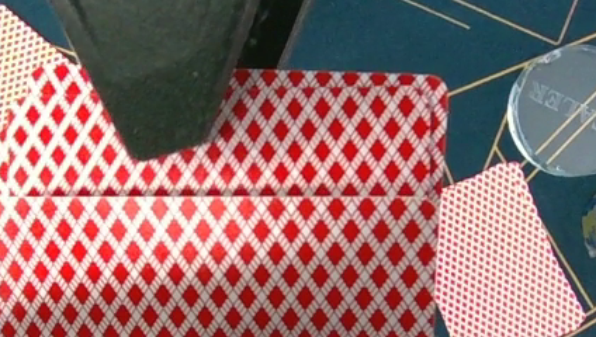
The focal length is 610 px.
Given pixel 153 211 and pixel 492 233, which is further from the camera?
pixel 492 233

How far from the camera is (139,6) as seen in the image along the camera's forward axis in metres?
0.07

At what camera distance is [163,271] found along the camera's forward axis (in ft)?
0.28

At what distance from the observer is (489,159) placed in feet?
1.03

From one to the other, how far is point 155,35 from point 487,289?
0.27m

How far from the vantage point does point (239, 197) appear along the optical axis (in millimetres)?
85

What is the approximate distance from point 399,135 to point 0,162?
57 mm

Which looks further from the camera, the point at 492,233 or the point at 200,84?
the point at 492,233

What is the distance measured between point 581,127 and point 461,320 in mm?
110

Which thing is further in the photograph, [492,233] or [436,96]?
[492,233]

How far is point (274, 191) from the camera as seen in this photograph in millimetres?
87

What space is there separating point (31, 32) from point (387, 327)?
25.8 cm

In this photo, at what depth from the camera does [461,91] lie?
315mm

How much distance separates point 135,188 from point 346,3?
0.803 feet

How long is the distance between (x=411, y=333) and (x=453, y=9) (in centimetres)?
26.0

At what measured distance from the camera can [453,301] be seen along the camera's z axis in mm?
303

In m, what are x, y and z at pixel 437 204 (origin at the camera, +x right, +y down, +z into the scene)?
(0.019, 0.005, 0.088)

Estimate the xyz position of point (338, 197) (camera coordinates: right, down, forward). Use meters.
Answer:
(0.005, 0.004, 0.087)

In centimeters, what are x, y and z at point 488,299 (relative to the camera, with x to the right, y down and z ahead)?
(9.2, 6.5, 30.5)

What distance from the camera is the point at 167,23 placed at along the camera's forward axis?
0.245ft

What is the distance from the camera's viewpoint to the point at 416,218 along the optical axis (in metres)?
0.09
